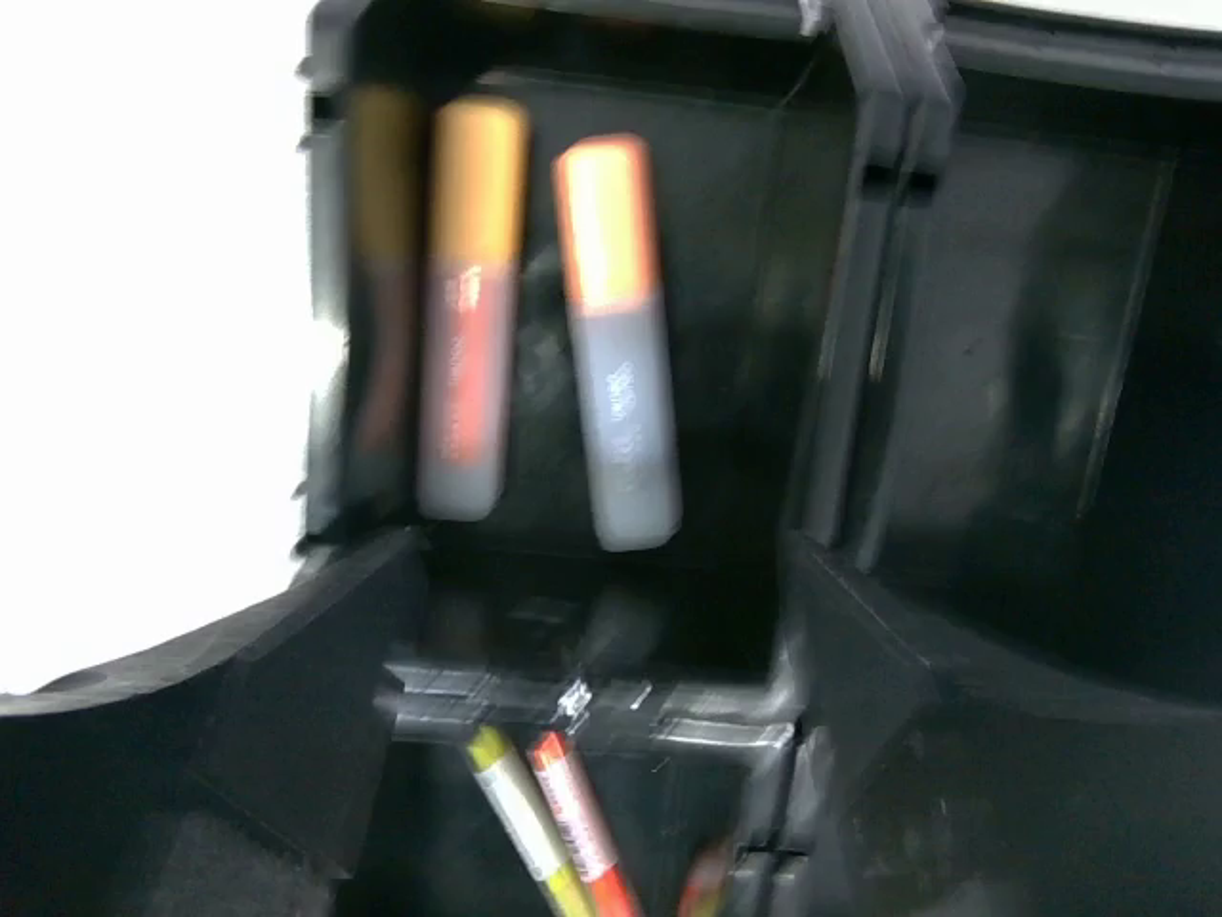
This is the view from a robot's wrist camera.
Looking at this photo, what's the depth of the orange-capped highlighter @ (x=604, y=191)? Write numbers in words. twenty centimetres
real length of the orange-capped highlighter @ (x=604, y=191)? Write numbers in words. twelve centimetres
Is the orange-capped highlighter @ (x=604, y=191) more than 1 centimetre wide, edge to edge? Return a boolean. true
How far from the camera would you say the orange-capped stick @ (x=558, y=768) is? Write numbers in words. twenty-six centimetres
